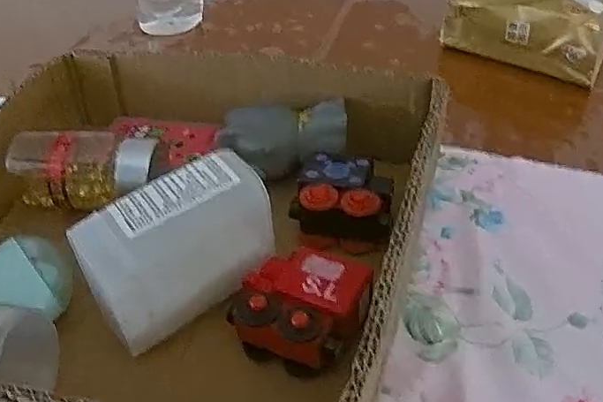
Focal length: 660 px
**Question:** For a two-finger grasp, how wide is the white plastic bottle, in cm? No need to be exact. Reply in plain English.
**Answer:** The white plastic bottle has a width of 8 centimeters.

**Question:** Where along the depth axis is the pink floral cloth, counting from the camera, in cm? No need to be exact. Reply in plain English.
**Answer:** From where the picture was taken, the pink floral cloth is about 36 centimeters away.

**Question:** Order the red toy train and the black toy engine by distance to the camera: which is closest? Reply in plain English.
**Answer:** Of the red toy train and the black toy engine, the shallower in depth is the red toy train.

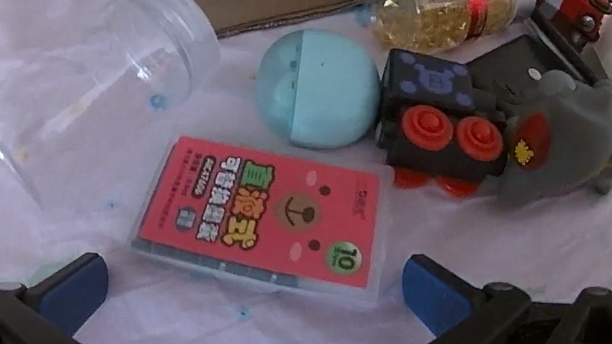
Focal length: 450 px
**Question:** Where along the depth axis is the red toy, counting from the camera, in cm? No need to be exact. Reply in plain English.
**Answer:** From where the picture was taken, the red toy is about 21 centimeters away.

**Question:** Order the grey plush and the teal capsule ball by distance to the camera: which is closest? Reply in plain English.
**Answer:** Of the grey plush and the teal capsule ball, the shallower in depth is the grey plush.

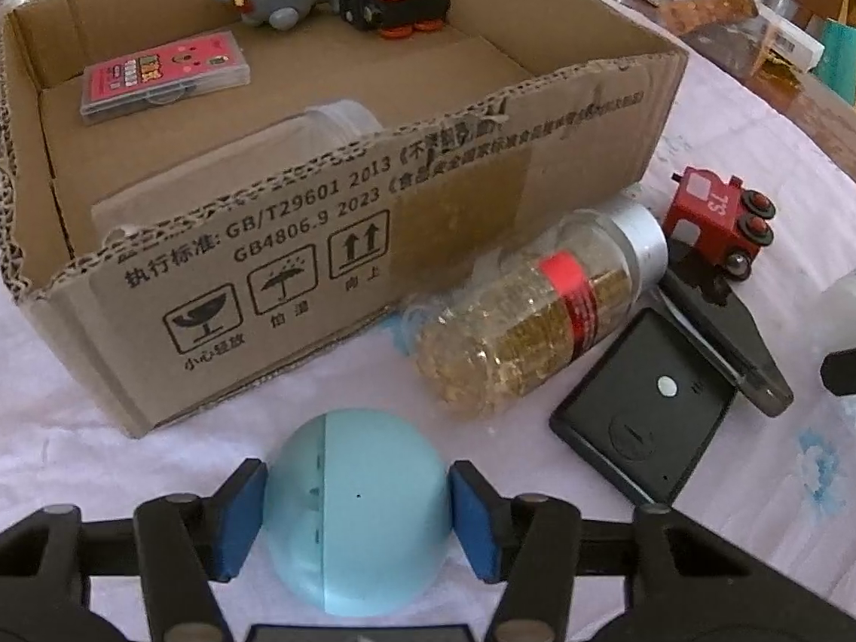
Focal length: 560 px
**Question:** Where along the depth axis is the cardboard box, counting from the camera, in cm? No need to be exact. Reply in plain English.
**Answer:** From where the picture was taken, the cardboard box is about 16 centimeters away.

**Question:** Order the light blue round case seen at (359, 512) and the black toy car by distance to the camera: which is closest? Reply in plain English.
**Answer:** Of the light blue round case seen at (359, 512) and the black toy car, the shallower in depth is the light blue round case.

